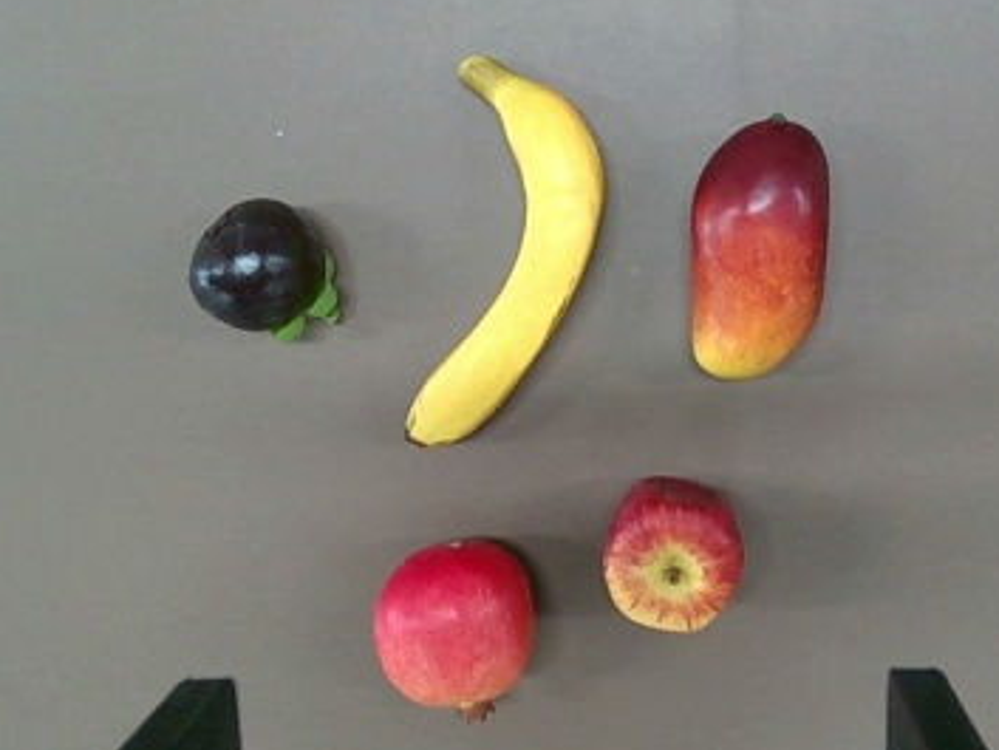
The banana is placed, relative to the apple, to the left in this shot.
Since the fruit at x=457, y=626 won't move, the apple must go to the left in the image to meet it.
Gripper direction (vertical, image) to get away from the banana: down.
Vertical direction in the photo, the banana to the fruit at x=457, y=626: down.
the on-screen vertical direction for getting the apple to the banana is up
